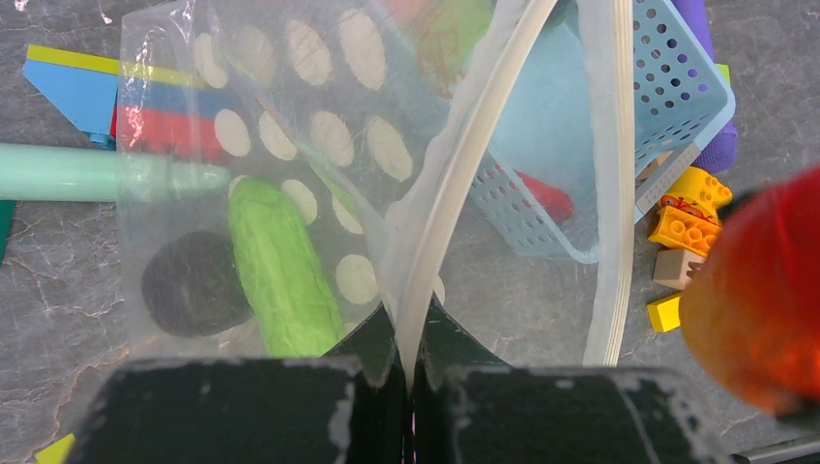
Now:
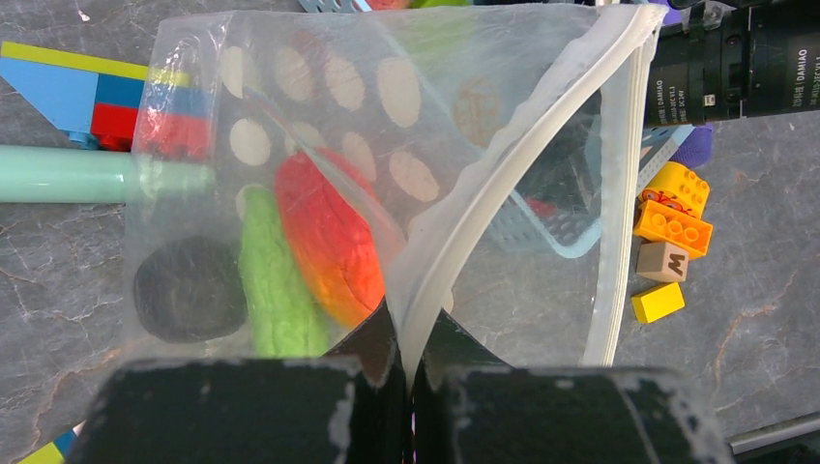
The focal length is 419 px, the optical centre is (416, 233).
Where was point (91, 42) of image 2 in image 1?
[113, 44]
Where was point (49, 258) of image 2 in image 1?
[70, 255]
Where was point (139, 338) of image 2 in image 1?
[150, 337]
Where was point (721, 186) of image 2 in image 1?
[745, 191]
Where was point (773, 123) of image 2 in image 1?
[802, 127]
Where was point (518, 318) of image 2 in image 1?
[530, 324]
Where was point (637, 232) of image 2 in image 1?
[655, 238]
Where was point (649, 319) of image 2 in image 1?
[665, 328]
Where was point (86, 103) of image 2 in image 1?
[107, 105]
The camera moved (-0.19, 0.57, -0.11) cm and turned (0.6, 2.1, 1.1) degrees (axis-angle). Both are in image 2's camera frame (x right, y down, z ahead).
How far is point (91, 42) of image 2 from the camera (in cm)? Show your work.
In image 1: (113, 44)
Lens distortion: small
Without the rotation = (113, 44) rotated by (-0.6, -2.1, -1.1) degrees = (87, 50)
Parallax in y = 50 - 42 = 8 px, too small to triangulate
Estimated depth ≈ 27.8 cm
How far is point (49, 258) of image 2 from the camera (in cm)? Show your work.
In image 1: (70, 255)
Lens distortion: small
Without the rotation = (70, 255) rotated by (-0.6, -2.1, -1.1) degrees = (44, 267)
Parallax in y = 267 - 258 = 9 px, too small to triangulate
Estimated depth ≈ 25.5 cm
